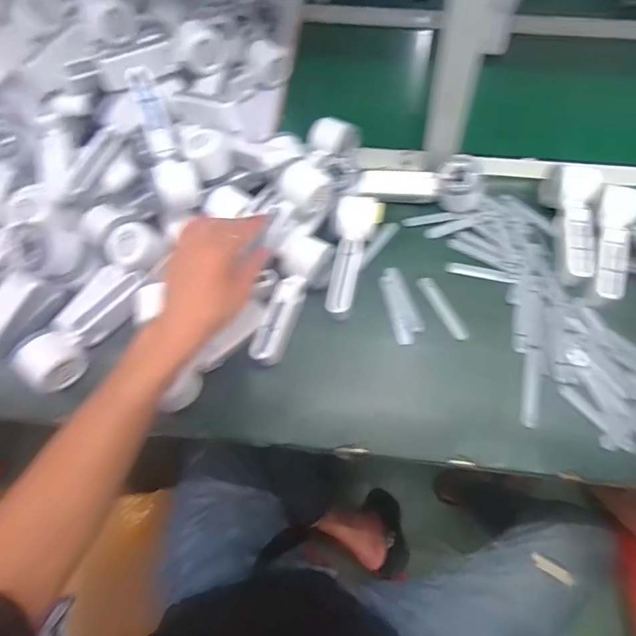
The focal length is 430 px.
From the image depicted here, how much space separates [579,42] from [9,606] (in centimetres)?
107.2

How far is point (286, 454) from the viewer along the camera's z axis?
80.8cm

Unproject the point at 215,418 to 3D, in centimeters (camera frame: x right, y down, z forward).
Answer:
(-11.7, 11.4, 52.7)

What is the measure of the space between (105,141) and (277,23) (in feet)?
1.262

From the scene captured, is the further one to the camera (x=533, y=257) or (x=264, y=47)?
(x=264, y=47)

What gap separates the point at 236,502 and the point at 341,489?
53.7 centimetres

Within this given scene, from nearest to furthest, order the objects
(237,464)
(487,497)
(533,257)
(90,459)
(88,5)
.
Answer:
(90,459)
(533,257)
(88,5)
(237,464)
(487,497)

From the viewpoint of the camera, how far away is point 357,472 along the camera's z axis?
1.135m

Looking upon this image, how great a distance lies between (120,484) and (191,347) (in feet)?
0.432

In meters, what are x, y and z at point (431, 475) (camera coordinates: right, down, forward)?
(0.290, 0.392, 1.096)

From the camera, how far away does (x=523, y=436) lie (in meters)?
0.475

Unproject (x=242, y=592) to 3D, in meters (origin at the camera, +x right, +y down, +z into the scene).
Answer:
(-0.085, 0.320, 0.542)

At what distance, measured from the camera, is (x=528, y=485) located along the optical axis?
1.008m

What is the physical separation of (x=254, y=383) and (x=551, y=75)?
0.803 m

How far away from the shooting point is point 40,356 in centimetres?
52.7

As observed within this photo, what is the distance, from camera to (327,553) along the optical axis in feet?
3.049

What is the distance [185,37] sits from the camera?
1.955 ft

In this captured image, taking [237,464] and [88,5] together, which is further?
[237,464]

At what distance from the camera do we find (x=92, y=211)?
57.6cm

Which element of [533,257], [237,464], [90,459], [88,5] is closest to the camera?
[90,459]

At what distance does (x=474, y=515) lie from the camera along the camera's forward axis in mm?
1033

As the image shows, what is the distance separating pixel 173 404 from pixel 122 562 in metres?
0.424

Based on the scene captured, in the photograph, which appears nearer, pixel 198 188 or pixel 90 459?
pixel 90 459
